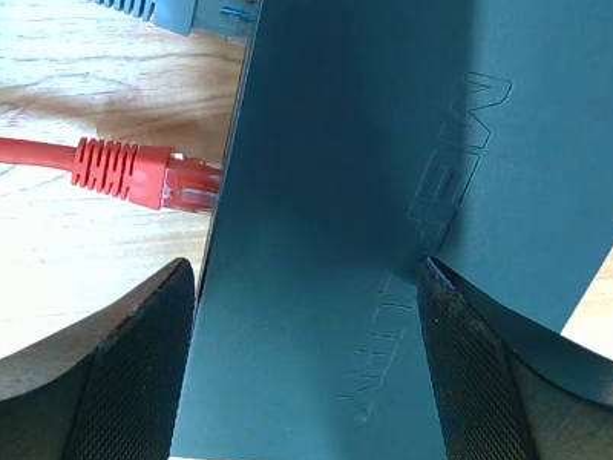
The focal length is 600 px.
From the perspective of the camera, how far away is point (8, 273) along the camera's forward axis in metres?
0.173

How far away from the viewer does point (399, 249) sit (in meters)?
0.144

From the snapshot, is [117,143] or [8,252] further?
[8,252]

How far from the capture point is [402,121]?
0.126 metres

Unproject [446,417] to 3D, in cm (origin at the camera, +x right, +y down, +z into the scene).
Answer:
(2.9, 3.8, 12.4)

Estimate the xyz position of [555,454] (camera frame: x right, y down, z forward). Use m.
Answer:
(0.029, 0.026, 0.070)

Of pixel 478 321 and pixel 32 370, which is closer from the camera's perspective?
pixel 32 370

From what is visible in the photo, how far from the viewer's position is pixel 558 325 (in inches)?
6.29

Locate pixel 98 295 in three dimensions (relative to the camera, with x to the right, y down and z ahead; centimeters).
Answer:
(-6.2, 1.9, 18.0)

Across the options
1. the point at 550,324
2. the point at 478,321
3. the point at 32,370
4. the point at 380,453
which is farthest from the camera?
the point at 380,453

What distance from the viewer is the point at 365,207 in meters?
0.137

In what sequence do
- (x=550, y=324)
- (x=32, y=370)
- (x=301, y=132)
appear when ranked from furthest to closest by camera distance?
(x=550, y=324), (x=301, y=132), (x=32, y=370)

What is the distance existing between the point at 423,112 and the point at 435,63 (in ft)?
0.036

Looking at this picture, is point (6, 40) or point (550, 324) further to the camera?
point (550, 324)

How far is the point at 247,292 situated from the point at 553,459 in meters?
0.090

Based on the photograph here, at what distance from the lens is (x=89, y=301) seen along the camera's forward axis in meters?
0.181

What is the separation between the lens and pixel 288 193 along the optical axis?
13.4cm

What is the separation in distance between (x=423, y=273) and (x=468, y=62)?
5.1 cm

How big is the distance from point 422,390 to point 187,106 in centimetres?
10.2

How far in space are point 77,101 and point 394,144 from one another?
7.9cm

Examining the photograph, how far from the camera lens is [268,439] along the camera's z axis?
0.584 feet

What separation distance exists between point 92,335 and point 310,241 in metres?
0.059

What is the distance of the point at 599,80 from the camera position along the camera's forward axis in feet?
0.404
